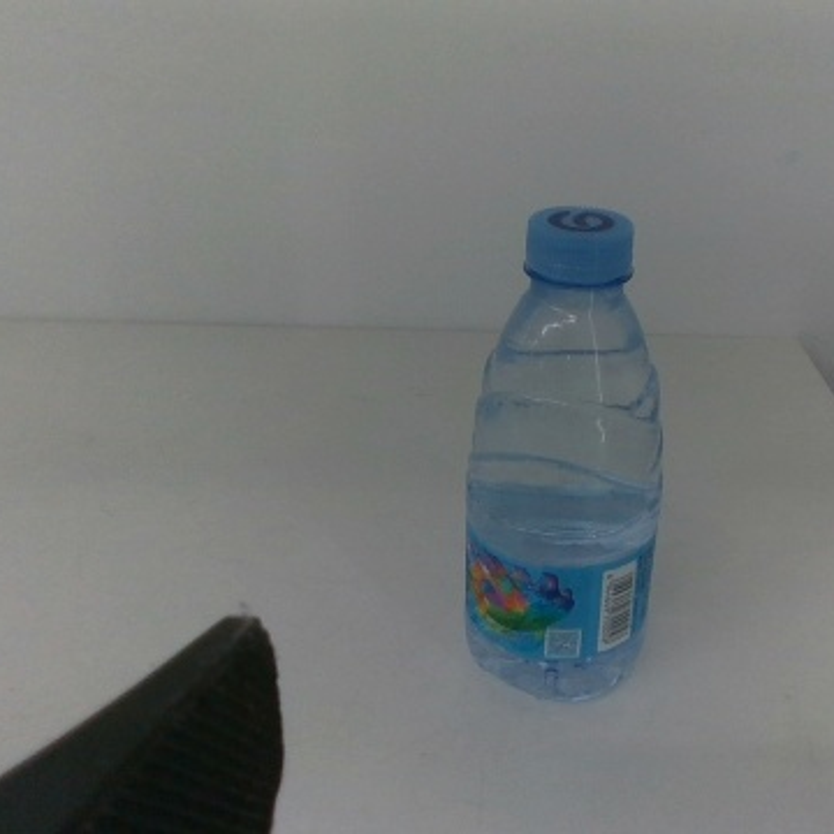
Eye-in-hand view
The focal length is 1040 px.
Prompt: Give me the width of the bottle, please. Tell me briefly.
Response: Approximately 6.1 cm.

